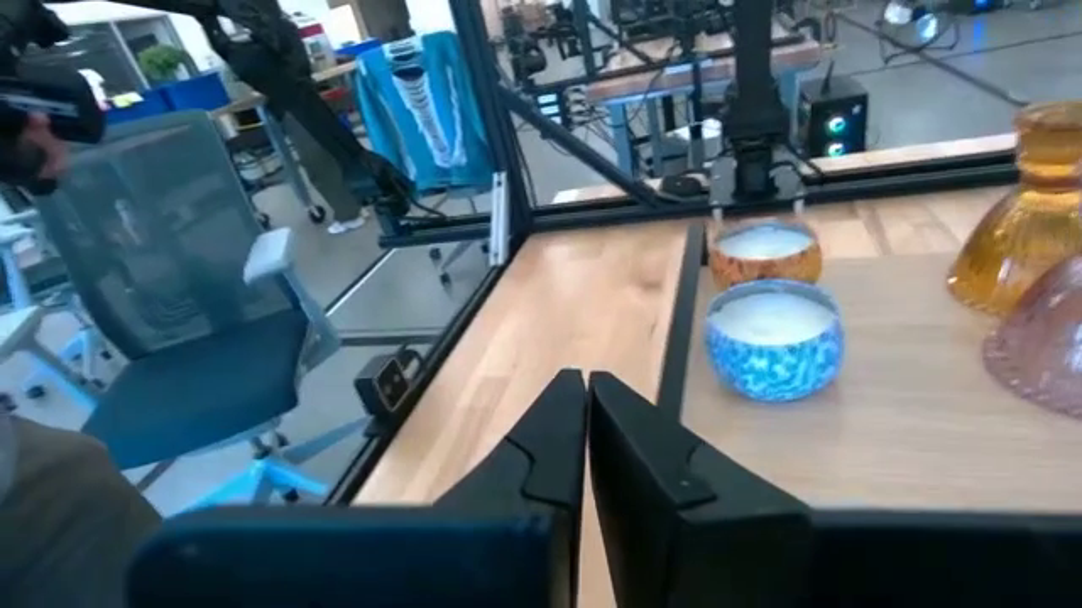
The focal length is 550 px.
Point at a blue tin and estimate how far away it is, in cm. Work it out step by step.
Position in the image: (775, 372)
Edge pixels: (705, 340), (844, 340)
Apparent span = 844 - 705 = 139 px
Actual span: about 5.9 cm
Distance from the camera = focal length * actual span / apparent span = 550 * 5.9 / 139 = 23.3 cm
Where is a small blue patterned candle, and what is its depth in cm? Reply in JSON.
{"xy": [775, 336], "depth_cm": 24.8}
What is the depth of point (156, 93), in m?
3.223
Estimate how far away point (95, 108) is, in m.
0.501
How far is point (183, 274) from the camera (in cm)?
145.9
